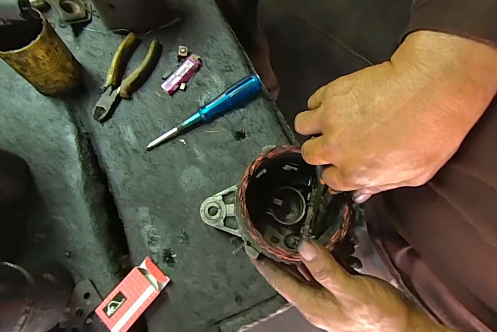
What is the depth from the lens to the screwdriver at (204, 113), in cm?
45.4
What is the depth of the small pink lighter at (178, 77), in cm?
49.1
